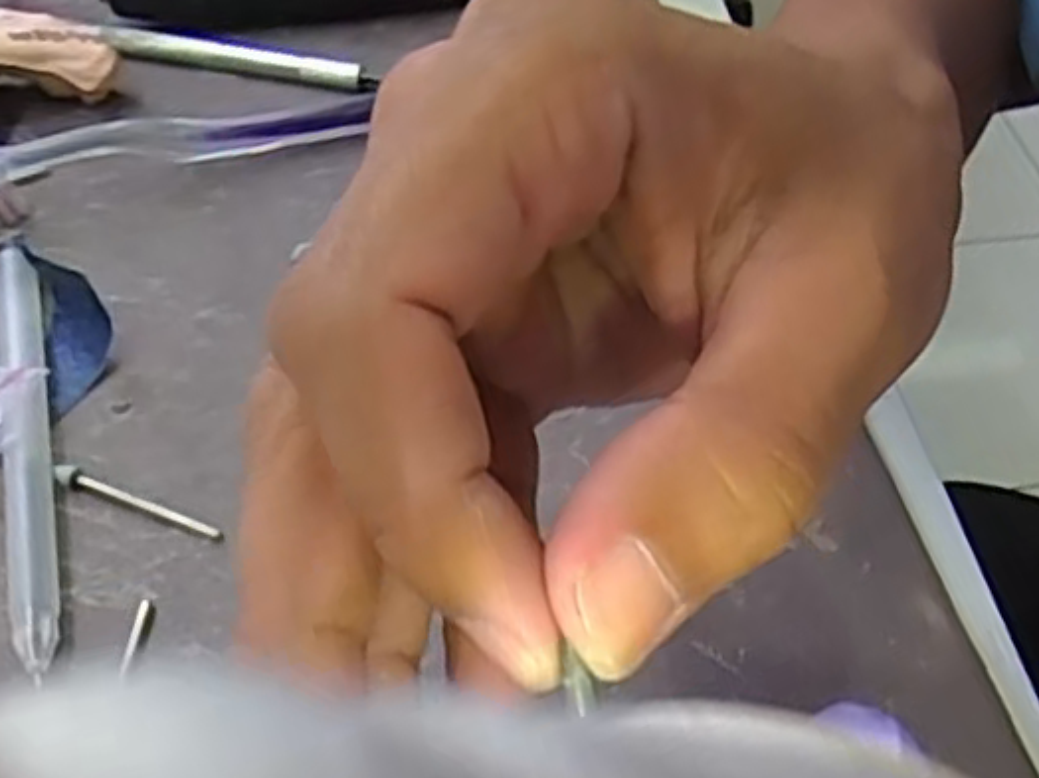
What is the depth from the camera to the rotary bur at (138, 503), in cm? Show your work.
Edge pixels: (54, 470), (222, 537)
Real size across the line of sight ≈ 3.9 cm
Apparent size = √((222 - 54)² + (537 - 470)²) = 181 px
Focal length ≈ 1160 px
Distance from the camera = focal length × real size / apparent size = 1160 × 3.9 / 181 = 25.0 cm
